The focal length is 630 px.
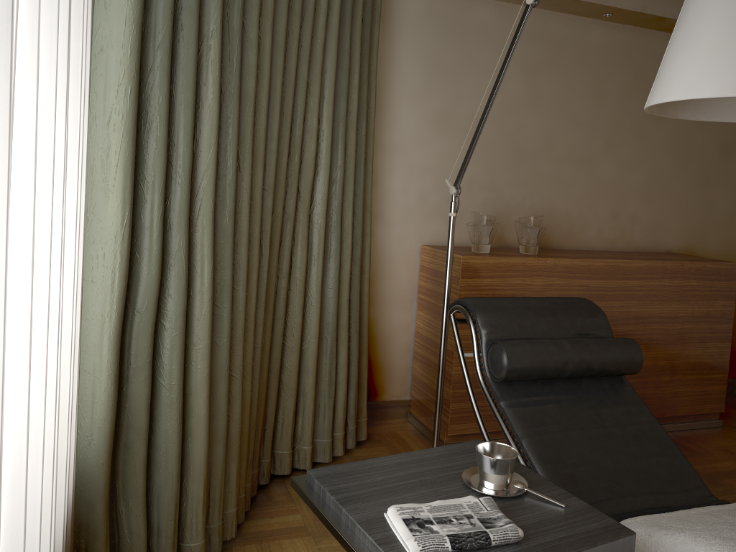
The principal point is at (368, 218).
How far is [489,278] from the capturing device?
286cm

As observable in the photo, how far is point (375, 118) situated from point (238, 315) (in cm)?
141

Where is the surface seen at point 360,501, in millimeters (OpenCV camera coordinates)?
(-16, 598, 1343)

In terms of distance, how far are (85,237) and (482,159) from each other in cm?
220

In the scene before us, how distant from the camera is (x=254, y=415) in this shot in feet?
7.22

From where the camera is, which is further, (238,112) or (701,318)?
(701,318)

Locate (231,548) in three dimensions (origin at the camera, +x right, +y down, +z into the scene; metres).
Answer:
(-0.43, 1.05, 2.02)

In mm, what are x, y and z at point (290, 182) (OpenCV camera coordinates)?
(-287, -132, 2338)

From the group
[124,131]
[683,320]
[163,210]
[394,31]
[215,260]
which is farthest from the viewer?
[683,320]

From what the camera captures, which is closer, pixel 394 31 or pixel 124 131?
pixel 124 131

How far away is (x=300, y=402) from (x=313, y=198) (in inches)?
32.5

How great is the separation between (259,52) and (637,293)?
222cm

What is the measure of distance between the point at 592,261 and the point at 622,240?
0.72m

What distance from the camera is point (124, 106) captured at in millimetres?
1524

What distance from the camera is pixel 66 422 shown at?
1157 millimetres

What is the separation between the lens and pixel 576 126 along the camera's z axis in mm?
3487

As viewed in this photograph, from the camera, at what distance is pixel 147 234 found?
1629 mm

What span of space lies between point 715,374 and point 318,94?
2.61 metres

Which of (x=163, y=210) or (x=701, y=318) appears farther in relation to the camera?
(x=701, y=318)

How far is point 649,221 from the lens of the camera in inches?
146

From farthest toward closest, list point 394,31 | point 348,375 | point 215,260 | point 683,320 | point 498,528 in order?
point 683,320 → point 394,31 → point 348,375 → point 215,260 → point 498,528

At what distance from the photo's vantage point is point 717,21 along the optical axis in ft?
4.36

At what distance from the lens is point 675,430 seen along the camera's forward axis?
334 cm
